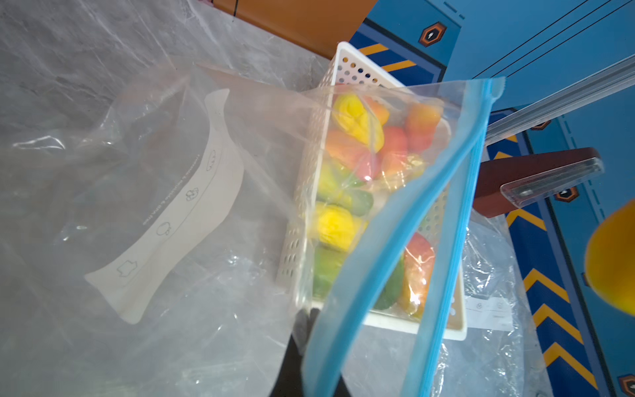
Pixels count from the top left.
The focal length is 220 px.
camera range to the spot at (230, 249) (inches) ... 10.2
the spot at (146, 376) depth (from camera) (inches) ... 7.8
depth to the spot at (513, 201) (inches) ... 19.5
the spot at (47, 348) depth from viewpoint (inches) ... 7.0
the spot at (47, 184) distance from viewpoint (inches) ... 7.9
